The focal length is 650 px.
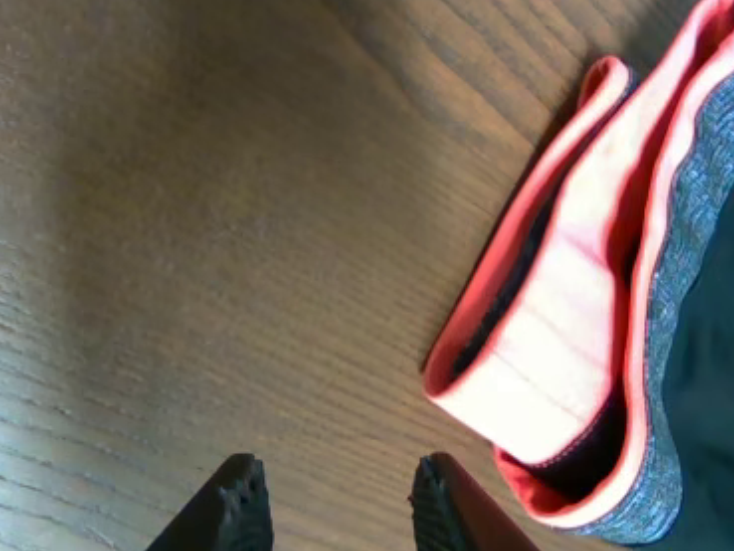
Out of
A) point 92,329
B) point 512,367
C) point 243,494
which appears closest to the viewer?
point 243,494

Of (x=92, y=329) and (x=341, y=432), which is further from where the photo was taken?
(x=341, y=432)

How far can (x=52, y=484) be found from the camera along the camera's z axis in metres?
0.170

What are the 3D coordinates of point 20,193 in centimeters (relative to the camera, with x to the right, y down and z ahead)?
(-8.9, -2.1, 16.2)

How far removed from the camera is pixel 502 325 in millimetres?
198

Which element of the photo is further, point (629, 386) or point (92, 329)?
point (629, 386)

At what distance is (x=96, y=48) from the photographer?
0.167 m

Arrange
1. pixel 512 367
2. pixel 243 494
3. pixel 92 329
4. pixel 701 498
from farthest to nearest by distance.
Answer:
pixel 701 498 > pixel 512 367 > pixel 92 329 > pixel 243 494

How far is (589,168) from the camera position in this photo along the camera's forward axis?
0.720ft

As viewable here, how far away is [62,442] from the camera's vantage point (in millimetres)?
171

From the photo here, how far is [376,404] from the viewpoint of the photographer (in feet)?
0.699

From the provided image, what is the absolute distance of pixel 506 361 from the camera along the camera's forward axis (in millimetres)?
197

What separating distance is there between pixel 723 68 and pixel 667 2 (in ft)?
0.182

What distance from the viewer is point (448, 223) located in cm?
22.0

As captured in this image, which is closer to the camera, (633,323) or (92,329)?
(92,329)

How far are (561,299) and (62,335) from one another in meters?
0.146

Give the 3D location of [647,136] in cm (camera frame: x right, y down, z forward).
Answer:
(9.7, -4.8, 22.5)

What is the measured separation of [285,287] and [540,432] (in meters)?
0.092

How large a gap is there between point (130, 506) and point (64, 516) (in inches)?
0.67

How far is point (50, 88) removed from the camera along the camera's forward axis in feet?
0.535

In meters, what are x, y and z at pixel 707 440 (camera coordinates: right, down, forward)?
(0.134, 0.065, 0.261)

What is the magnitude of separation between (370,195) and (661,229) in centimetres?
9.9
